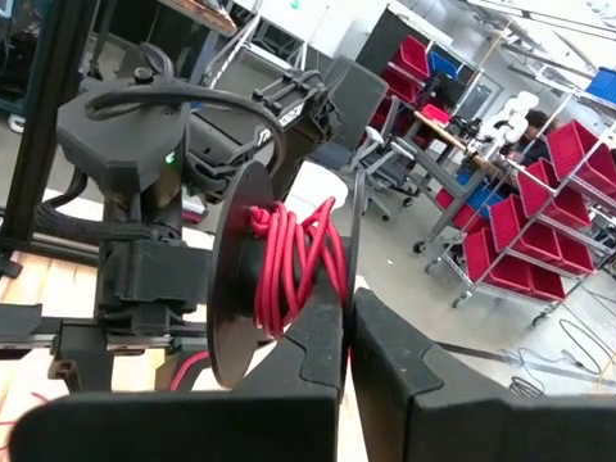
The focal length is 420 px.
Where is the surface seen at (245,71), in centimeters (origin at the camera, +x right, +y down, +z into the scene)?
(-74.2, -190.0, 492.0)

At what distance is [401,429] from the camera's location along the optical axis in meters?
0.062

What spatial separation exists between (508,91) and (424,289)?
10.683 feet

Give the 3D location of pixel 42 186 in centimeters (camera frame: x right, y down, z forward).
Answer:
(-37.1, -6.2, 57.4)

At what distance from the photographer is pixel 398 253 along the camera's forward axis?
11.699 feet

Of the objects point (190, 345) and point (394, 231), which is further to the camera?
point (394, 231)

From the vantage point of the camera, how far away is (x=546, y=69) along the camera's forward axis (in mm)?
4847

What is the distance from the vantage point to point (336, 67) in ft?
10.459

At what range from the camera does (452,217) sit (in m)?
3.605

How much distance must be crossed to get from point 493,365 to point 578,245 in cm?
143.7

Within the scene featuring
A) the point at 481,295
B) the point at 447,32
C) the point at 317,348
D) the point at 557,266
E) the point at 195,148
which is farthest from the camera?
the point at 447,32

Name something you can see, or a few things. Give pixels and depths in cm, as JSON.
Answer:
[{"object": "black disc", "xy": [236, 289], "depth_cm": 12.2}]

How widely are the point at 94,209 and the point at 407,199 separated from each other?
425.0 centimetres

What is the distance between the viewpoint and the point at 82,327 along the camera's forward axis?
24.7 centimetres

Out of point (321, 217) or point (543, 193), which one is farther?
point (543, 193)

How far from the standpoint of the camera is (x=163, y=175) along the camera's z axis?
0.860 ft

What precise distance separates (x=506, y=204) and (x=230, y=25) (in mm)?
2414

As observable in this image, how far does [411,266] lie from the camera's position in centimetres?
347.5
